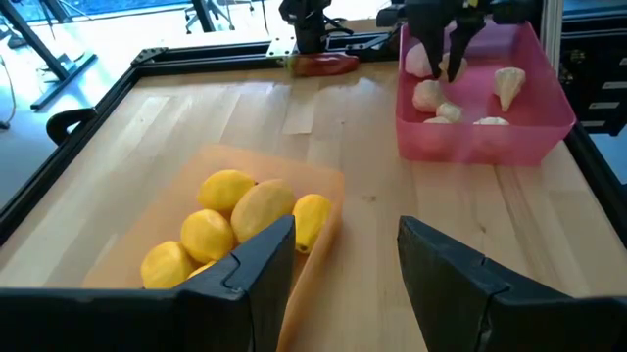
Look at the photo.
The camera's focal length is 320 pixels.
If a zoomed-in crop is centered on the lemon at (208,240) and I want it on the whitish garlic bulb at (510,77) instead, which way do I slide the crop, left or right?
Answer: right
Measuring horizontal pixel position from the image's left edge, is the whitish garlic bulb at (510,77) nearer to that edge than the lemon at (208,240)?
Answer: no
